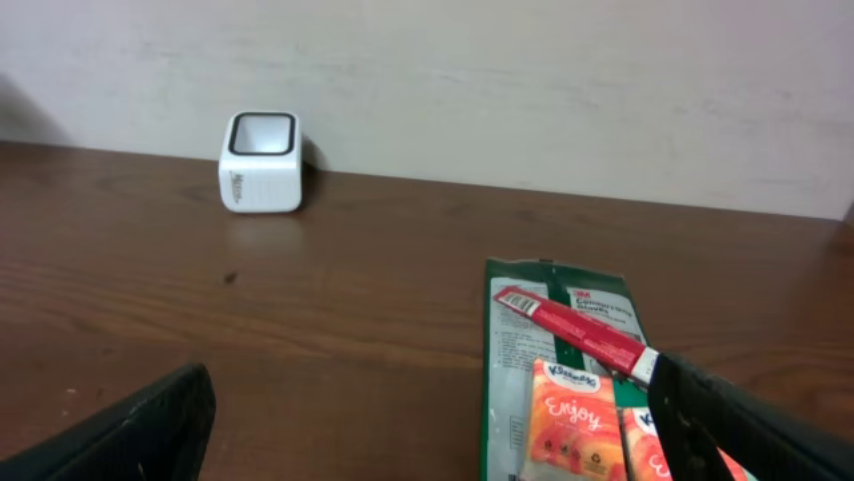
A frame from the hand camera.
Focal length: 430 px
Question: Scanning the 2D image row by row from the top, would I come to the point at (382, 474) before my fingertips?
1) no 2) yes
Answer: 1

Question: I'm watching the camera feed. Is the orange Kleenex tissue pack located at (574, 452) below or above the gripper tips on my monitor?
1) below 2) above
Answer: 1

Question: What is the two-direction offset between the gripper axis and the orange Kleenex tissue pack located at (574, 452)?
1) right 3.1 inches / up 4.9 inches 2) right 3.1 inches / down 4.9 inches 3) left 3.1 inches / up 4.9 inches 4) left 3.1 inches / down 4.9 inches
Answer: 2

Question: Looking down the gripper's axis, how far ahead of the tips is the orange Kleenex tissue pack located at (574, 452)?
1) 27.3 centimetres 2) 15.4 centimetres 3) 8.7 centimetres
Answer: 3

